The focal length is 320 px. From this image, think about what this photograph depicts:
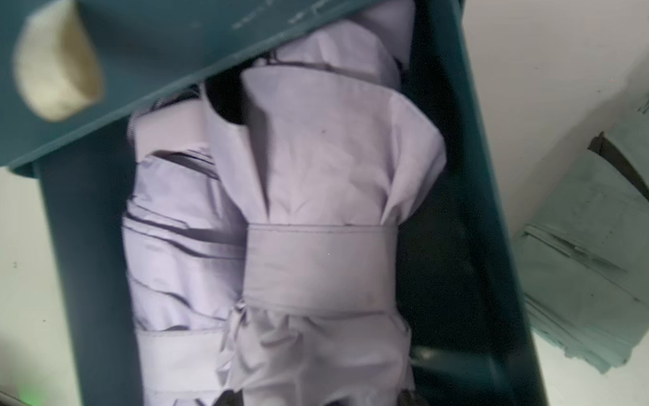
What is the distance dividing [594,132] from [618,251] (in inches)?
2.87

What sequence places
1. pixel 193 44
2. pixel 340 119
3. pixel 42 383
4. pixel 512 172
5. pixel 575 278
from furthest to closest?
pixel 42 383 > pixel 512 172 > pixel 575 278 > pixel 340 119 > pixel 193 44

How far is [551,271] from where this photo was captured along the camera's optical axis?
174 mm

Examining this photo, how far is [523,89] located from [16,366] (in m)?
0.531

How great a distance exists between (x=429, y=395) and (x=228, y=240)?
0.486 feet

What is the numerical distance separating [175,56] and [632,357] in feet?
0.847

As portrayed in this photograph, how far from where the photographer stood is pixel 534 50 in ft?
0.706

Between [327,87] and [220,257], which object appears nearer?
[327,87]

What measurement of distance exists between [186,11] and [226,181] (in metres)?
0.057

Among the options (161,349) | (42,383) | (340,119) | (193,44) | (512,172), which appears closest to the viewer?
(193,44)

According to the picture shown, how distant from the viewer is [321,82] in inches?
4.13

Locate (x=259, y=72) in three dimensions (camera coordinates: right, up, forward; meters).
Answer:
(-0.021, 0.039, 0.107)

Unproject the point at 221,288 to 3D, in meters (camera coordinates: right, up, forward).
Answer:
(-0.045, -0.035, 0.136)

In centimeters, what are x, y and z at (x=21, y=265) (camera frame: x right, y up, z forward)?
(-33.9, -6.5, 34.2)

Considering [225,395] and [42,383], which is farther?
[42,383]

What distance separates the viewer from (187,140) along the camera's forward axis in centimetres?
14.5

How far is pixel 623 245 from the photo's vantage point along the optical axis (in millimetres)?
163

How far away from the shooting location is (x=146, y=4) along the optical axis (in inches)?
2.79

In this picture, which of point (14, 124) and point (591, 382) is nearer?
point (14, 124)

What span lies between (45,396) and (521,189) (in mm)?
469

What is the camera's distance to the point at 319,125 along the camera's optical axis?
0.106 meters

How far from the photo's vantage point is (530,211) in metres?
0.206

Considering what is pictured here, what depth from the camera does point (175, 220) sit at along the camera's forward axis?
14.1 cm
